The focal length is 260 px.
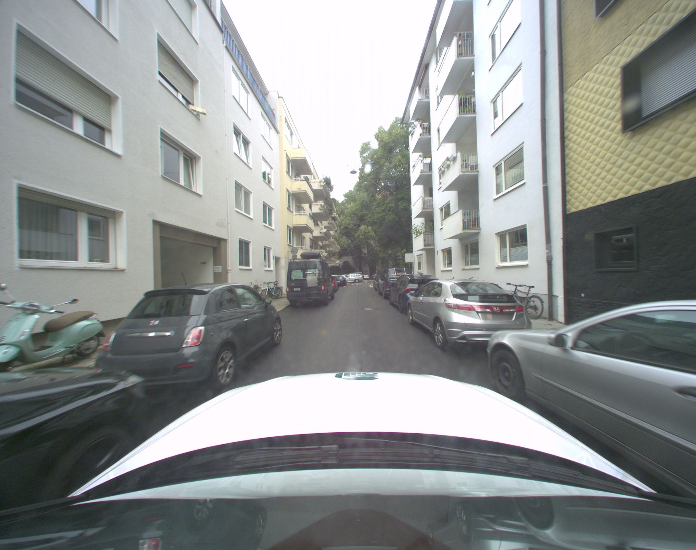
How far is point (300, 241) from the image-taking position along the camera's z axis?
990 inches

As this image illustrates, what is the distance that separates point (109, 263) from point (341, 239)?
5209cm

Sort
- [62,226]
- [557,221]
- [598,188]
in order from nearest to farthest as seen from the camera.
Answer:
1. [62,226]
2. [598,188]
3. [557,221]

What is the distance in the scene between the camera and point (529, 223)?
8.51 meters

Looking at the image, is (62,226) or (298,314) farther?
(298,314)

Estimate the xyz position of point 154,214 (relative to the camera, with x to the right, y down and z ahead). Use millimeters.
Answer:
(-5692, -1675, 7471)

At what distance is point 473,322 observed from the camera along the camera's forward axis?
489 cm

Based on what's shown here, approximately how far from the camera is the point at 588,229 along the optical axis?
6.35m

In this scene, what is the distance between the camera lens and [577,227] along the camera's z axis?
6.69 m

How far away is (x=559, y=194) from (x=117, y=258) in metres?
11.8

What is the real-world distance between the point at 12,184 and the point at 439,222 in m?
17.6

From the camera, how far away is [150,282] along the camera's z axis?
726 centimetres

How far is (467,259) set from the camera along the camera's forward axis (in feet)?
45.7

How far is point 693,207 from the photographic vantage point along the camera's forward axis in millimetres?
4403

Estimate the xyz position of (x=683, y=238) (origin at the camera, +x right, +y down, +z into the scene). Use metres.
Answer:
(5.79, -0.60, 4.56)

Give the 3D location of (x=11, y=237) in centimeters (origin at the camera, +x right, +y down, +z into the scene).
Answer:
(-576, -61, 440)

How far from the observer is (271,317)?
18.3ft

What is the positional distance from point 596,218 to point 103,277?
11.5 metres

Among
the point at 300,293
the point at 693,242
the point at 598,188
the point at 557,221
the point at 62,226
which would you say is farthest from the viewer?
the point at 300,293

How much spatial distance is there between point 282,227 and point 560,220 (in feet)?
54.4

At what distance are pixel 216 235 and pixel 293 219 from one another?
11600 mm

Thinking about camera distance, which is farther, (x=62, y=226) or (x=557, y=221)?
(x=557, y=221)

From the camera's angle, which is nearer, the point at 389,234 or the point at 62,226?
the point at 62,226
